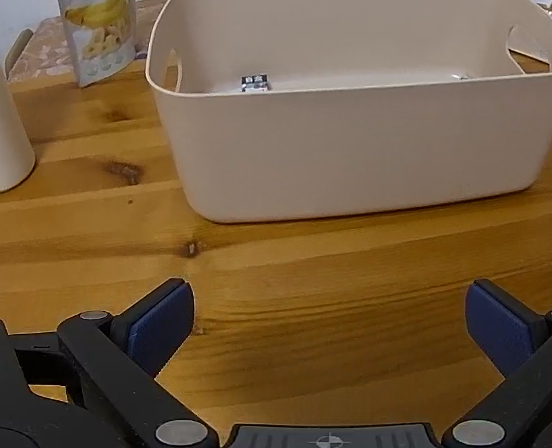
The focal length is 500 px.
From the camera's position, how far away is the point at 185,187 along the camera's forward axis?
1.093 feet

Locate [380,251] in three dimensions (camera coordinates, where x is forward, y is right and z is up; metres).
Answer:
(0.334, 0.070, -0.019)

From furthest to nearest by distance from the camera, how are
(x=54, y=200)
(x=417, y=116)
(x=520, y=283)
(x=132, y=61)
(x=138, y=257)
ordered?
(x=132, y=61), (x=54, y=200), (x=138, y=257), (x=520, y=283), (x=417, y=116)

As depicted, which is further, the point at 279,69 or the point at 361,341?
the point at 279,69

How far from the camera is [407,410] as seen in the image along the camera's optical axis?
0.256 metres

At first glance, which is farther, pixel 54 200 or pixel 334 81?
pixel 334 81

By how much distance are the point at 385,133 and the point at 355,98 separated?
34mm

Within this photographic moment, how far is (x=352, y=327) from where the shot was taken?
29.6cm

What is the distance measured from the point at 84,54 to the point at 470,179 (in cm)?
40.7

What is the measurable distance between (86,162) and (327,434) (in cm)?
40.7

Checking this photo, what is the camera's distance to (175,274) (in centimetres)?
33.3

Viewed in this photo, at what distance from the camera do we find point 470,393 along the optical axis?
25.8 cm

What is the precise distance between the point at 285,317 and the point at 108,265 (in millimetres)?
131

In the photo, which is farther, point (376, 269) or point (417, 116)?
point (376, 269)

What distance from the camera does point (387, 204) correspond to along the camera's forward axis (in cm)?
33.7

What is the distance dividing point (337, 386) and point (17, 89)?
491mm

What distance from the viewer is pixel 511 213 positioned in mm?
346

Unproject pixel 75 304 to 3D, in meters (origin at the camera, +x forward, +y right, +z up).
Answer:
(0.319, -0.136, -0.057)

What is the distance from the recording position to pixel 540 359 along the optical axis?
0.256 feet

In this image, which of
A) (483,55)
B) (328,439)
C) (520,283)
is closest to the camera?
(328,439)

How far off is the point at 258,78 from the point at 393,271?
0.227 metres

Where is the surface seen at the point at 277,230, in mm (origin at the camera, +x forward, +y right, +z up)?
(353, 1, -5)

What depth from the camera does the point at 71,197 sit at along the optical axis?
392 mm
